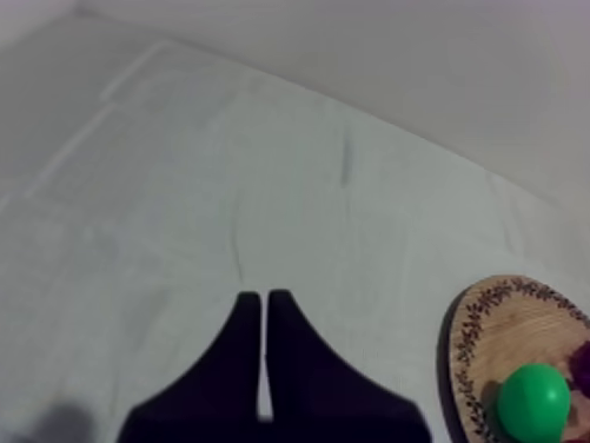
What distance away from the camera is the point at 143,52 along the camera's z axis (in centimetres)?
59.4

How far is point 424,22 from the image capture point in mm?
575

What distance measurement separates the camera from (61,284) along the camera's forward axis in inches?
12.07

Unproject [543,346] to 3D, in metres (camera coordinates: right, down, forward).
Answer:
(0.263, 0.130, 0.415)

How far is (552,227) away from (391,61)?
1.163ft

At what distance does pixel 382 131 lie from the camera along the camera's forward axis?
2.092ft

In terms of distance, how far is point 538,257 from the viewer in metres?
0.550

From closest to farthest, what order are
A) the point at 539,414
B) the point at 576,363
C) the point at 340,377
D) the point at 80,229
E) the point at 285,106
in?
the point at 340,377 → the point at 539,414 → the point at 80,229 → the point at 576,363 → the point at 285,106

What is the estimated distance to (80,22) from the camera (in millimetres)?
609

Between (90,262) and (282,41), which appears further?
(282,41)

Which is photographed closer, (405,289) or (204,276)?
(204,276)

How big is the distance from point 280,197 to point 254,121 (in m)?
0.137

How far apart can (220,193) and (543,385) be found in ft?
1.097

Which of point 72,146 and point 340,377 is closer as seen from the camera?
point 340,377

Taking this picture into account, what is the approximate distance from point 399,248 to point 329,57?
1.059 ft

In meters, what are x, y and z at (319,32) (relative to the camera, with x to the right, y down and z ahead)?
(0.039, -0.270, 0.613)

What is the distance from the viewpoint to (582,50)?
0.537 metres

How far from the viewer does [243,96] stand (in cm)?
58.4

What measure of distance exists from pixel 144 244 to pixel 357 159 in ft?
0.972

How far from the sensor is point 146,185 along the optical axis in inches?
16.17

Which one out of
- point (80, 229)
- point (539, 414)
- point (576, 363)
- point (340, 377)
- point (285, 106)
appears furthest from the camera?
point (285, 106)

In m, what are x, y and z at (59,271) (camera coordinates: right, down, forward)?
(-0.179, 0.038, 0.314)

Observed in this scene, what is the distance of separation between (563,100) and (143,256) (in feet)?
2.045
